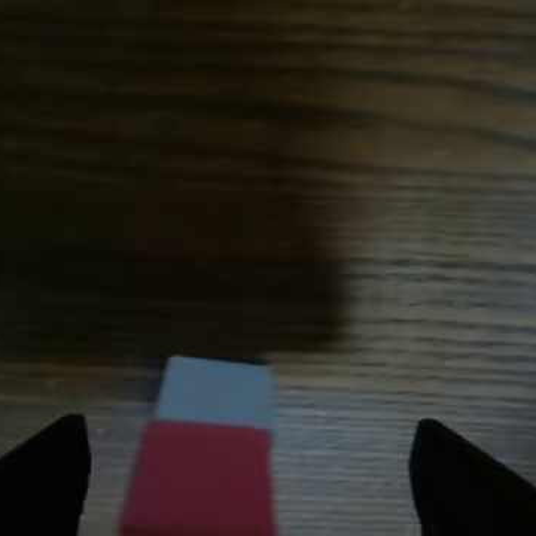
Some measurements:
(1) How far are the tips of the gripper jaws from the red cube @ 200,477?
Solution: ~0.014 meters
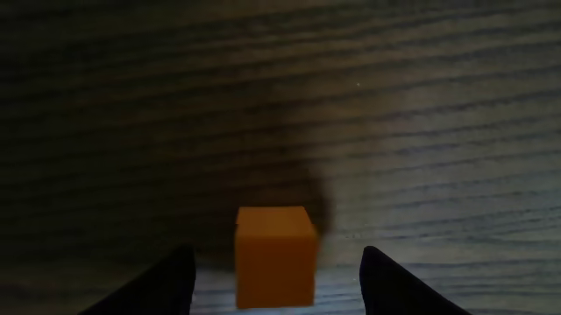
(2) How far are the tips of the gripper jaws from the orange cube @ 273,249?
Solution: ~0.010 meters
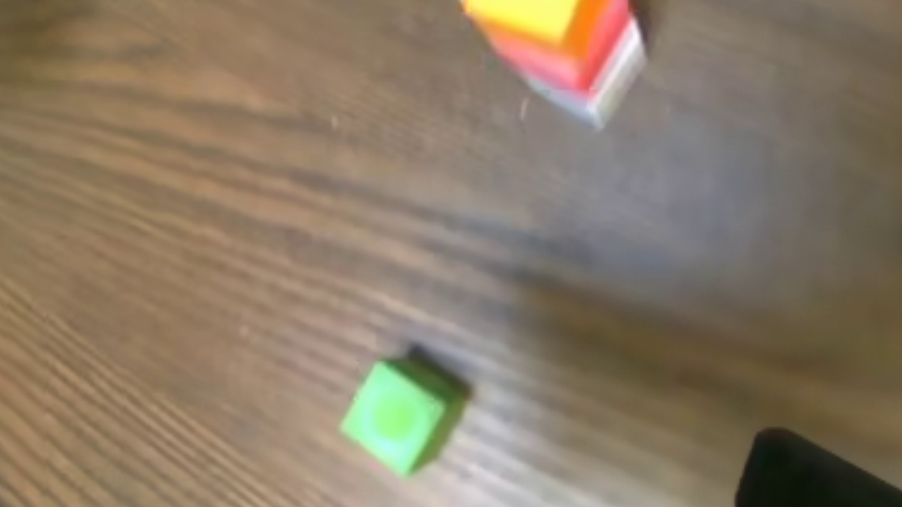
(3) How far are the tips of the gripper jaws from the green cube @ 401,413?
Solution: ~0.140 meters
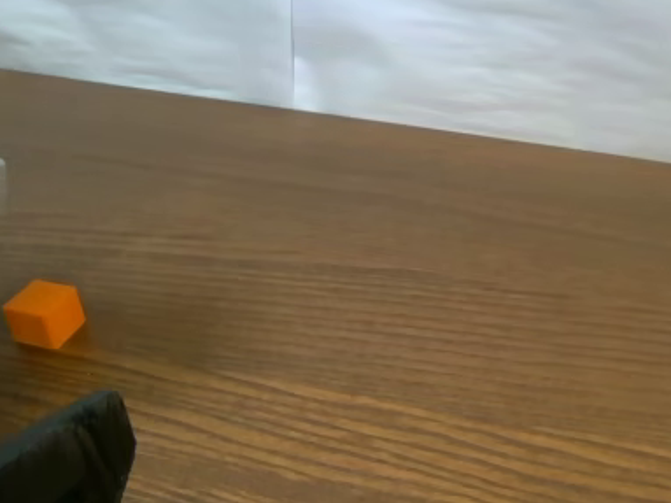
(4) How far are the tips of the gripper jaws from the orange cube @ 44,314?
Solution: ~0.294 meters
